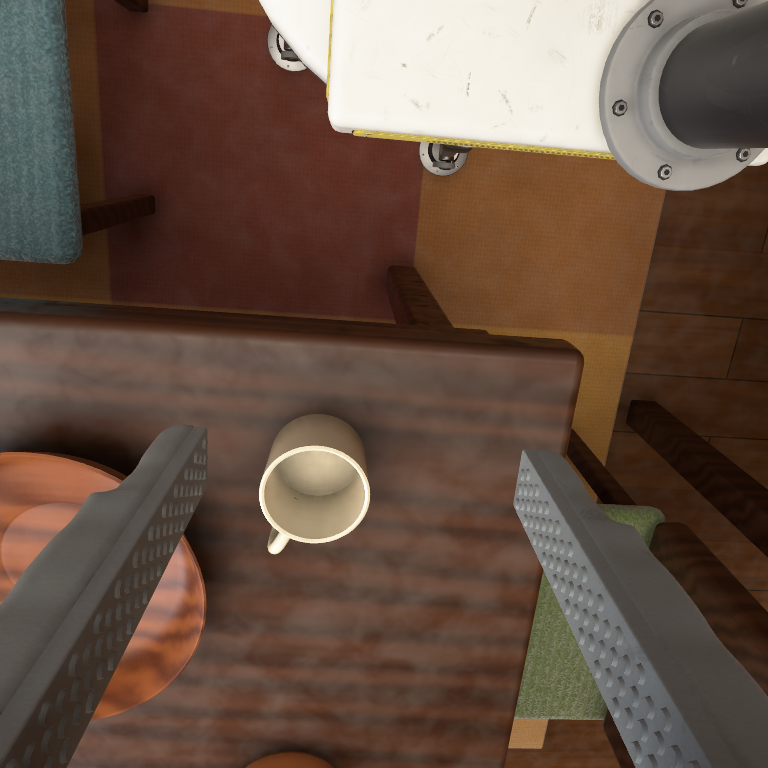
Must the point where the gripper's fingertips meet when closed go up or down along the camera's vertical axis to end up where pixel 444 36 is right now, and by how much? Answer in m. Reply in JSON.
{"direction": "up", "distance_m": 0.177}

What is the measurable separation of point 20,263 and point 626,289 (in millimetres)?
1211

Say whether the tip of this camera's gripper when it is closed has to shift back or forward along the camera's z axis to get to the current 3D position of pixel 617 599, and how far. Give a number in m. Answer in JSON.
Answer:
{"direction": "back", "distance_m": 0.060}

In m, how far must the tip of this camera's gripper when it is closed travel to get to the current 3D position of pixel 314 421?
0.39

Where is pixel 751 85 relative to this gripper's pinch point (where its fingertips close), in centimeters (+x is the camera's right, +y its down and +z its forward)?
(13.0, -12.3, 5.0)

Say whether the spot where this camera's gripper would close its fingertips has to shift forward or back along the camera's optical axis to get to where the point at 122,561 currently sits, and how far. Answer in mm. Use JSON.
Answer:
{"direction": "back", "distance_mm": 62}

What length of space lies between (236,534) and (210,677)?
177 millimetres

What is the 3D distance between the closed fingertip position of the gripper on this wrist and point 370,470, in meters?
0.43

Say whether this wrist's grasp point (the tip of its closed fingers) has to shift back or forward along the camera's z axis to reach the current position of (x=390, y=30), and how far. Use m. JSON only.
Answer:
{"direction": "forward", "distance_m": 0.116}

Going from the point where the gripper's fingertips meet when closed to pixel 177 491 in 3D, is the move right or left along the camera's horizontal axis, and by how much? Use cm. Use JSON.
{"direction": "left", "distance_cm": 3.8}

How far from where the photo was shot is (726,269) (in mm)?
1337

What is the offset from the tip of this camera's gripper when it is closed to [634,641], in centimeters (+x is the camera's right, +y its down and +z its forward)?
(4.4, 1.8, -6.9)

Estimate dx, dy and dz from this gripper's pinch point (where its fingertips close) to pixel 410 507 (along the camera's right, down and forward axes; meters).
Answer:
(0.031, 0.097, 0.446)

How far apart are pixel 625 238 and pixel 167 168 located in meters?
0.90

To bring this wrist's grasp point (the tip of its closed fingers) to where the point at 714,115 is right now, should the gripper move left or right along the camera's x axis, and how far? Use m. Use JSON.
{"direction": "right", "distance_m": 0.132}

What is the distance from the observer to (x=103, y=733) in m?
0.68

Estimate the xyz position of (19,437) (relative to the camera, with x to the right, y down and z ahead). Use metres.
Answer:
(-0.324, 0.048, 0.565)

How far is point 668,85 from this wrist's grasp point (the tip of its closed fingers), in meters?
0.22

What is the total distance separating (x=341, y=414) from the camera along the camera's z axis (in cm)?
57.6

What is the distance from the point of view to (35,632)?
86 millimetres
